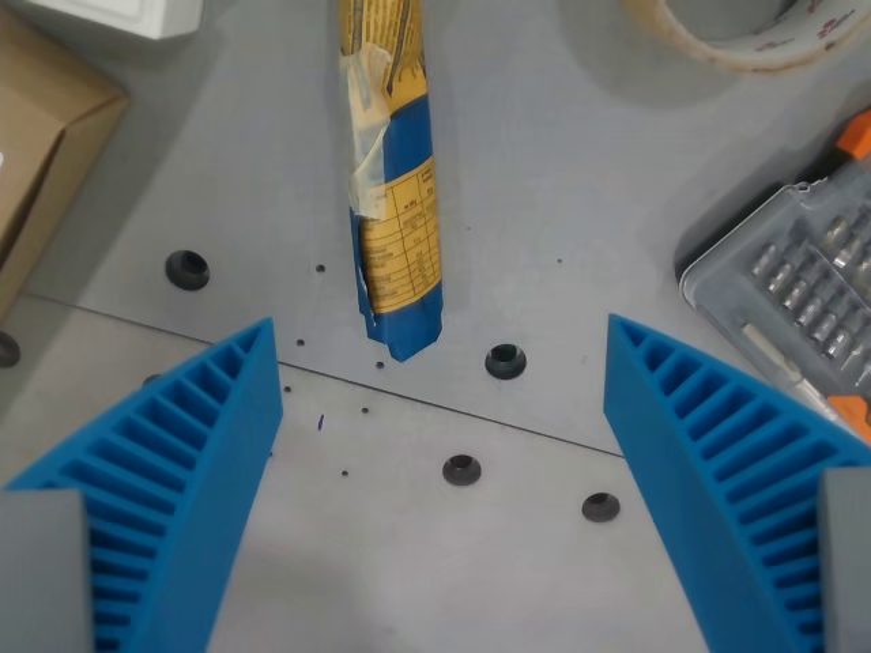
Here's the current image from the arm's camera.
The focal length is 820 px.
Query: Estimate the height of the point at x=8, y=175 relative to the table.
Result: 6.3 cm
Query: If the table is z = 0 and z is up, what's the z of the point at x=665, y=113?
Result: 0.0 cm
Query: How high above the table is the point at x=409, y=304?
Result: 3.2 cm
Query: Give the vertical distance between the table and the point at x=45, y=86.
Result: 4.5 cm
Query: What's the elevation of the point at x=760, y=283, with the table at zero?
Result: 2.1 cm
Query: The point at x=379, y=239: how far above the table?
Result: 3.6 cm
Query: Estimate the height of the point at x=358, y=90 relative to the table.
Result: 3.5 cm
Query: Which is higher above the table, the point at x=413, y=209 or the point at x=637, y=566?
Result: the point at x=413, y=209
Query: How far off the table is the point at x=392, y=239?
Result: 3.4 cm
